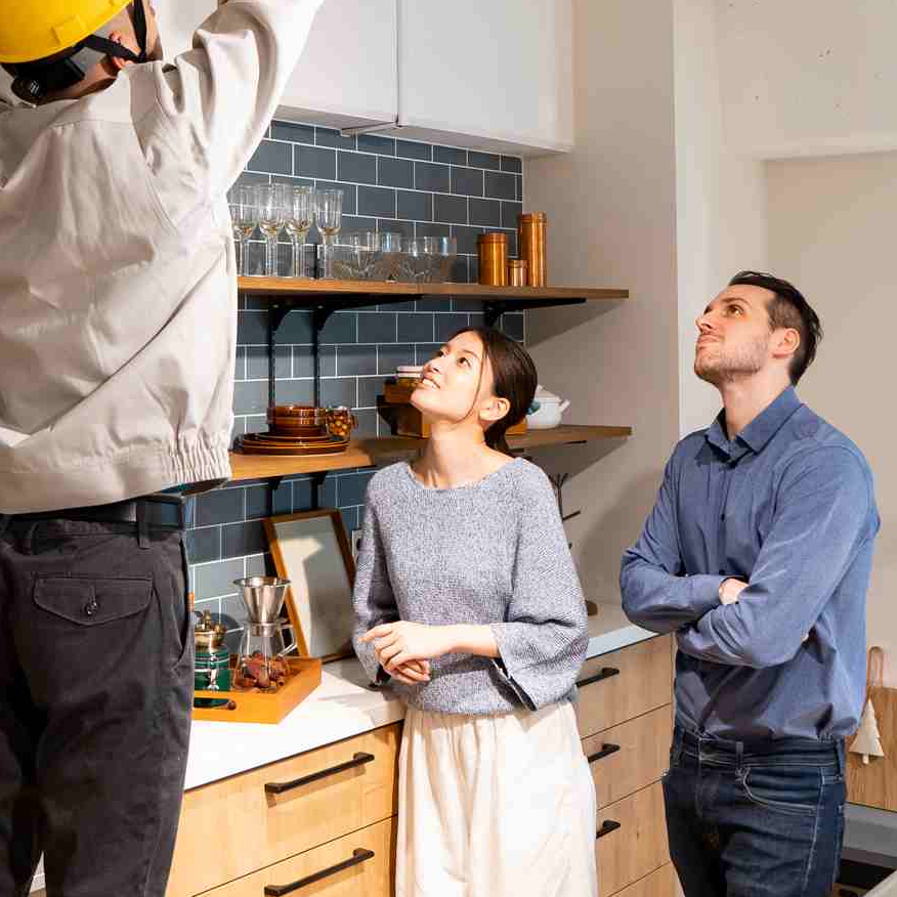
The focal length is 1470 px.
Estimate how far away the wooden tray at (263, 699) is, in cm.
293.0
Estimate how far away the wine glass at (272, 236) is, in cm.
336.5
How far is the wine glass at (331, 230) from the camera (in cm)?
350.0
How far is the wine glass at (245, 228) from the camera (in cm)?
333.2
